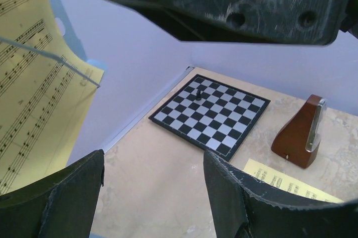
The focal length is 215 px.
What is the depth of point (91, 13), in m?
0.53
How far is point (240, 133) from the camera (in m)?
0.68
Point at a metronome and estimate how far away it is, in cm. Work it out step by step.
Pixel: (298, 133)
Edge pixels: (289, 120), (320, 138)
Apparent size = sqrt((320 - 289)**2 + (138 - 120)**2) = 36 px
Actual size ~ 9.7 cm
Distance from the camera = focal length * actual size / apparent size = 215 * 9.7 / 36 = 57.9 cm
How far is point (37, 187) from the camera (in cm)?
8.4
